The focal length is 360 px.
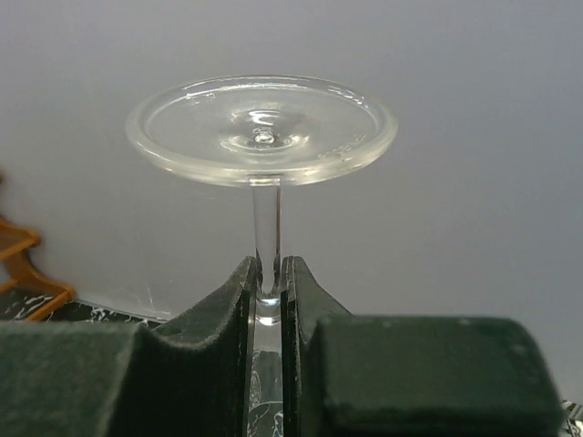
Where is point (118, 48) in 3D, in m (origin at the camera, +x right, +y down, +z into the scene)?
(-0.247, -0.247, 0.506)

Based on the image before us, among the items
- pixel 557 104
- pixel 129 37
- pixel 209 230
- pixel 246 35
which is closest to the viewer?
pixel 557 104

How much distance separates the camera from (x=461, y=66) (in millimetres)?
394

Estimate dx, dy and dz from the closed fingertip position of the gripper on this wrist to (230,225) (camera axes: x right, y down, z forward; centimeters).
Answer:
(-9.3, -1.1, 44.3)

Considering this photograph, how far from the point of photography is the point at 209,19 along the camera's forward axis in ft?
1.482

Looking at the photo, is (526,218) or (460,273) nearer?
(526,218)

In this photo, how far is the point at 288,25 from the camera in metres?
0.429

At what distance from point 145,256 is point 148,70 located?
1.119ft

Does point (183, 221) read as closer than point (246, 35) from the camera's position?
No

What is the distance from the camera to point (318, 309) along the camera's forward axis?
0.287 ft

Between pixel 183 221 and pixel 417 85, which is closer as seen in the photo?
pixel 417 85

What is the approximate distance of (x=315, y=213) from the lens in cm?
53.5

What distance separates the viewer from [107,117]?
566mm

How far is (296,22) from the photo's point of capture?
42.4 cm

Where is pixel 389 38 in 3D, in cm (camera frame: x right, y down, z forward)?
(11.0, -20.8, 40.3)

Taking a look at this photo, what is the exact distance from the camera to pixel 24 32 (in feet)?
1.760

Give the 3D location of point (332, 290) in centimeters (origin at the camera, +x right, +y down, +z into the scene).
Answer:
(6.5, 11.3, 59.1)

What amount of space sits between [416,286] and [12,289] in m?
0.877

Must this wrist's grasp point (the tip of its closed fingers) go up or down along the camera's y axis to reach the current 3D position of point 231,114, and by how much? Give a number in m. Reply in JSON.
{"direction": "up", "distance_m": 0.047}

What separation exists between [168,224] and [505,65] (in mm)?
541

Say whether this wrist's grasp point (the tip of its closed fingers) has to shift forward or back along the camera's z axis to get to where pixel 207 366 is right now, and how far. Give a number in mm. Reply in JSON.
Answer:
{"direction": "back", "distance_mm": 102}

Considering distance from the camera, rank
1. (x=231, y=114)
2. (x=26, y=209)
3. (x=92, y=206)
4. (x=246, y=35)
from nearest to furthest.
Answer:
1. (x=231, y=114)
2. (x=246, y=35)
3. (x=92, y=206)
4. (x=26, y=209)

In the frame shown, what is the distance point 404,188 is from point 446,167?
0.059m

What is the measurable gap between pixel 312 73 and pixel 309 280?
39.3 cm

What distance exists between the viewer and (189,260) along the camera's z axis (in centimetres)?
65.5

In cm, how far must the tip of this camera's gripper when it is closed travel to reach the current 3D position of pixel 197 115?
7.1

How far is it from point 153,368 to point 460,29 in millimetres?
450
